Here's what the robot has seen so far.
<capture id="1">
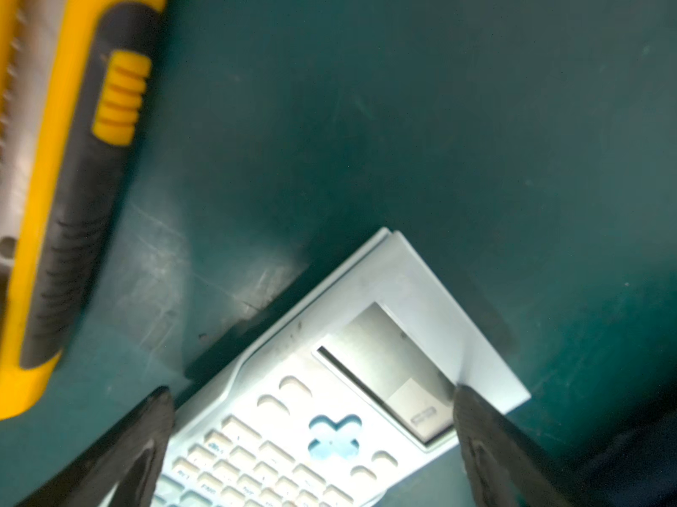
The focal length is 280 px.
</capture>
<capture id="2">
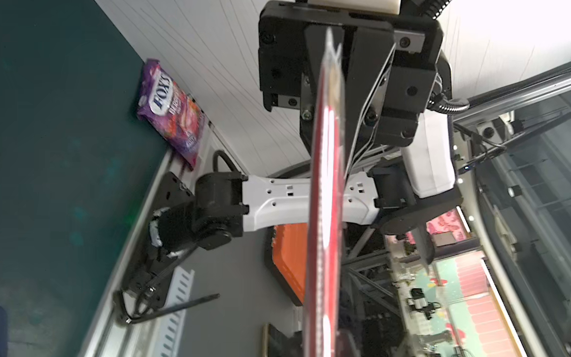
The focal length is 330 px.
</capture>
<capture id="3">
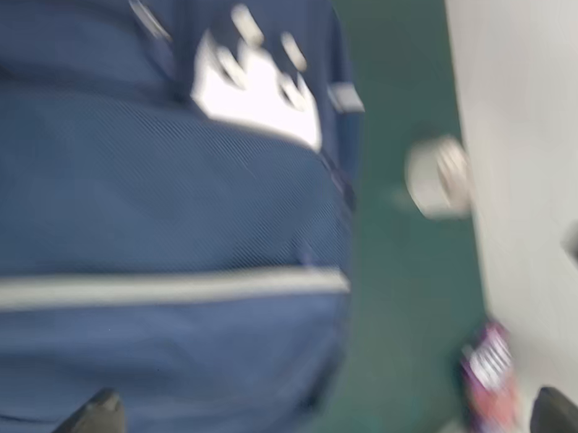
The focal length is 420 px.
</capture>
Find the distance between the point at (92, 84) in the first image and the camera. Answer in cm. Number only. 5.8
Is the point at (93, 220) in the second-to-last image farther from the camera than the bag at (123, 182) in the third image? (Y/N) Y.
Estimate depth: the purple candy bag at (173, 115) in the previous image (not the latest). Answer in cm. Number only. 58.4
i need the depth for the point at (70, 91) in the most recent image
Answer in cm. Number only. 23.5
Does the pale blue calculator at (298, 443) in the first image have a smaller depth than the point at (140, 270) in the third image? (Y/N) Y.
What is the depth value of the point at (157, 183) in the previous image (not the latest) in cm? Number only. 54.6
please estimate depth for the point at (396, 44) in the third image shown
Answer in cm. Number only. 56.1
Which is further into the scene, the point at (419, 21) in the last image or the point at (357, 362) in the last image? point at (419, 21) in the last image
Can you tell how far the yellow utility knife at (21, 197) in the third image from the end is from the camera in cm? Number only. 6.5
